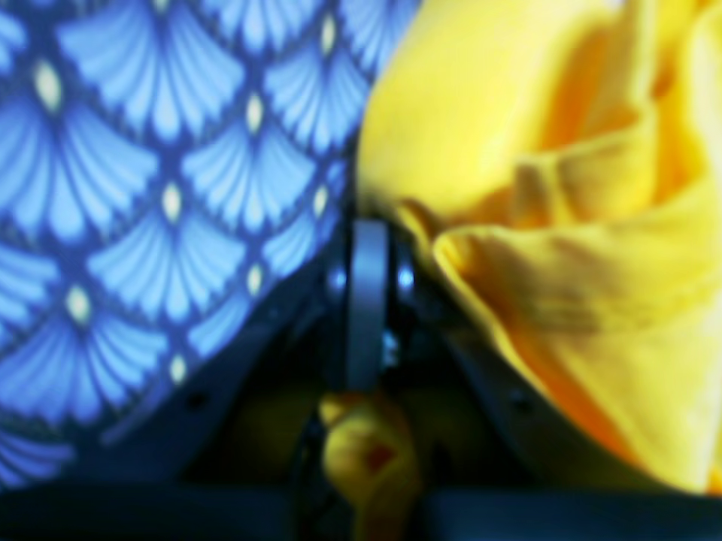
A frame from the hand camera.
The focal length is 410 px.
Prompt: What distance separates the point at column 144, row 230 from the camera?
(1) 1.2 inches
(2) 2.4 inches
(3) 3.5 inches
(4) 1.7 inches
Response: 3

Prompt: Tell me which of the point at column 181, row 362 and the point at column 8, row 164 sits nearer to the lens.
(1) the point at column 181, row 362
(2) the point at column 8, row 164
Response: 2

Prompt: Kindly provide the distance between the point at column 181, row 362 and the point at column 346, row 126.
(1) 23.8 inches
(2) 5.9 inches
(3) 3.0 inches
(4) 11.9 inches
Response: 3

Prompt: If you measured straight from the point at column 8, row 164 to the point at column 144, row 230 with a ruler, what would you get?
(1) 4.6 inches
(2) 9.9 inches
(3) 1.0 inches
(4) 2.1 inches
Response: 3

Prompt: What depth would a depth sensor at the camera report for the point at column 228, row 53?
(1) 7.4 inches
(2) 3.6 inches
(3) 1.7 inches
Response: 2

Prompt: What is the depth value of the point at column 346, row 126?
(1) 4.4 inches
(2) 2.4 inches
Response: 1

